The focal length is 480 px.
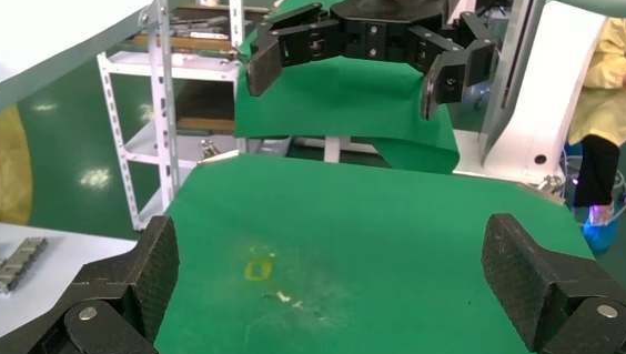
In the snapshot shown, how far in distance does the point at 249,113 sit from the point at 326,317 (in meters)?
1.00

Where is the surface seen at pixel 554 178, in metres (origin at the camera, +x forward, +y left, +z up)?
(1.974, -0.969, -0.006)

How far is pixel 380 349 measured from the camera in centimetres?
51.3

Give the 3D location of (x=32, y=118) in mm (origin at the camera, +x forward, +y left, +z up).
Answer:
(2683, 1590, 334)

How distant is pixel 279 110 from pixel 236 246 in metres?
0.89

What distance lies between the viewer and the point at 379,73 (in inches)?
57.38

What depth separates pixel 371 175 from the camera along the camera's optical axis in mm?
824

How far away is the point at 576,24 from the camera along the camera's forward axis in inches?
65.97

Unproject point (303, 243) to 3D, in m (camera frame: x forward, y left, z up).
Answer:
(0.655, 0.013, -0.091)

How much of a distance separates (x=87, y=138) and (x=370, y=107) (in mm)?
1732

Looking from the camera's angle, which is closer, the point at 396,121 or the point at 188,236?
the point at 188,236

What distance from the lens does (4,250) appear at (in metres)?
0.75

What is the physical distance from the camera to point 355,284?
59.4 centimetres

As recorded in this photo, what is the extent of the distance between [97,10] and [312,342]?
0.45m

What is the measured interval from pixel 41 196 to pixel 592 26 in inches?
88.66

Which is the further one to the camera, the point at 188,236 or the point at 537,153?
the point at 537,153

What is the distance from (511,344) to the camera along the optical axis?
0.54 meters

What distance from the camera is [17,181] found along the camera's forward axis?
2.721 ft

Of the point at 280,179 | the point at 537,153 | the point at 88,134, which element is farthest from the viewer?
the point at 88,134

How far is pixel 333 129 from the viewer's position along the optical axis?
1508 mm

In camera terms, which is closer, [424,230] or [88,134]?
[424,230]

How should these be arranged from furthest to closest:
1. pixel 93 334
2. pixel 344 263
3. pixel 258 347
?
pixel 344 263, pixel 258 347, pixel 93 334

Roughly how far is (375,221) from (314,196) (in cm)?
10.4
